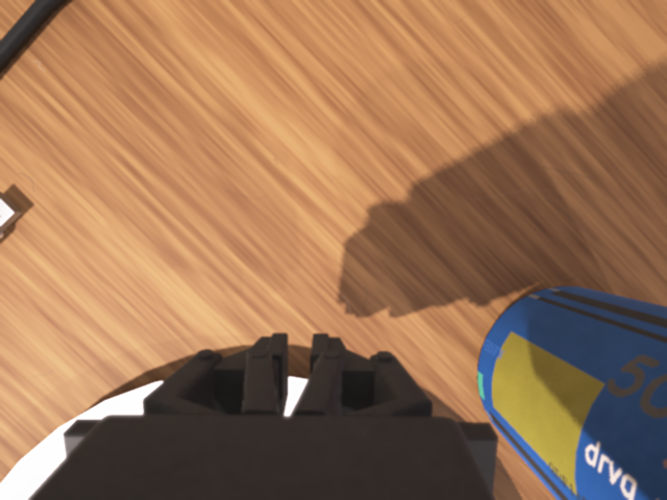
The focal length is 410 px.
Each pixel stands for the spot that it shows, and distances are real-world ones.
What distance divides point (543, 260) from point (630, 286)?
4.0cm

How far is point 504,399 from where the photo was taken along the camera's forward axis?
14.6 cm

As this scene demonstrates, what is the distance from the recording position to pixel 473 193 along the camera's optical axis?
0.173 metres

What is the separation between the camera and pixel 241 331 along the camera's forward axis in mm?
174

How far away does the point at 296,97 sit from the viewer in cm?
16.9

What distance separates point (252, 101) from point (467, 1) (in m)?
0.097

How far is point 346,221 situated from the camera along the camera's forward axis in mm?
172

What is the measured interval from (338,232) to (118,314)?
0.099m

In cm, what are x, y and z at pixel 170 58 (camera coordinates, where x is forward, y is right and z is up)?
(16.7, -6.7, 7.8)

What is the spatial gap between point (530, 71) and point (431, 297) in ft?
0.337

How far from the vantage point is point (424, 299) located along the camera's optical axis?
17.5cm

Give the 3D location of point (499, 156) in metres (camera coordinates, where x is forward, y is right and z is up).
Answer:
(0.172, 0.070, 0.039)

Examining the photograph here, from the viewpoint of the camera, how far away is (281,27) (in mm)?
168

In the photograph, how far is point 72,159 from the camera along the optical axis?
169 millimetres
